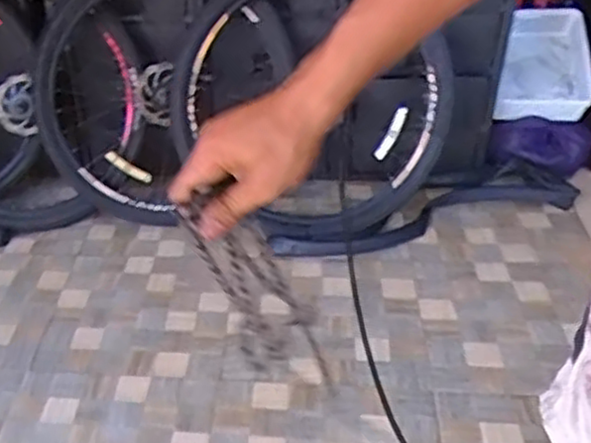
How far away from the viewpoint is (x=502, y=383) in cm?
138.1

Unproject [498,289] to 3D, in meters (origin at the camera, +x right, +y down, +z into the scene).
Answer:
(0.426, 0.150, 1.645)

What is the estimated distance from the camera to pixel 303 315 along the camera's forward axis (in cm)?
65.1

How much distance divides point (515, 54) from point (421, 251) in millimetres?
652

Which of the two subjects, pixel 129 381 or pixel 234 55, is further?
pixel 234 55

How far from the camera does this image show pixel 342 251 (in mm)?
1666

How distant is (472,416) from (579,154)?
88.4 centimetres

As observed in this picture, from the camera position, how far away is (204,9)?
1.632 meters

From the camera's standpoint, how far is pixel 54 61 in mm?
1667

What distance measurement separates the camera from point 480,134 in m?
1.889

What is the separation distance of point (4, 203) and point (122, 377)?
0.700 m

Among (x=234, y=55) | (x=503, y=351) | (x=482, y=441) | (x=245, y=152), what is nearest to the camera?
(x=245, y=152)

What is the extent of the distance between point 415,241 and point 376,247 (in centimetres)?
10.9

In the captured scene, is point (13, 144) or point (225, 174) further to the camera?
point (13, 144)

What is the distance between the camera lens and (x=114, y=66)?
5.690 ft

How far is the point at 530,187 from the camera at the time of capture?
188.4 cm

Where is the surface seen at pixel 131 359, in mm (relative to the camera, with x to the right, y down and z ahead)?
(-337, 284, 1434)

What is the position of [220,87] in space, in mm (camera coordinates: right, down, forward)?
(-181, -316, 1707)

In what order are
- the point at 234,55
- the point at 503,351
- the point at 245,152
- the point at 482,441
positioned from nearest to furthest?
the point at 245,152, the point at 482,441, the point at 503,351, the point at 234,55

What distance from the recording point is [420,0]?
50.8 centimetres

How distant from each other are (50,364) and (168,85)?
0.723m

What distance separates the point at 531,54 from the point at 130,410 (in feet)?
4.684

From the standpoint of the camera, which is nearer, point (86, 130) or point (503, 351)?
point (503, 351)
